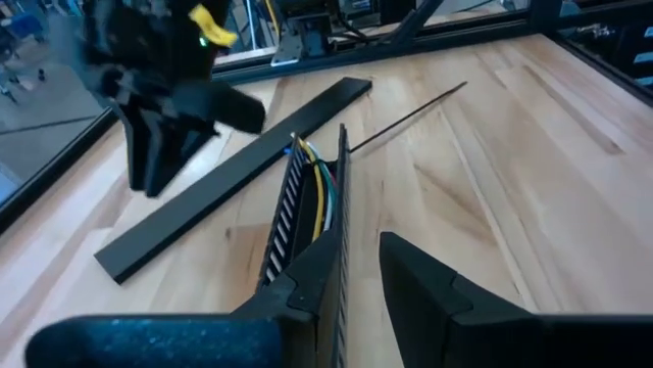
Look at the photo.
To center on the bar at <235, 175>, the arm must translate left.
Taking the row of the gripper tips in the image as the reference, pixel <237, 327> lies below it.
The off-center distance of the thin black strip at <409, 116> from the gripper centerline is 3 inches to the right.
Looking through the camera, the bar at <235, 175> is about 15 inches away.
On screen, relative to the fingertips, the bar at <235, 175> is higher.
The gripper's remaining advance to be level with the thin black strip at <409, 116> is 12 inches.
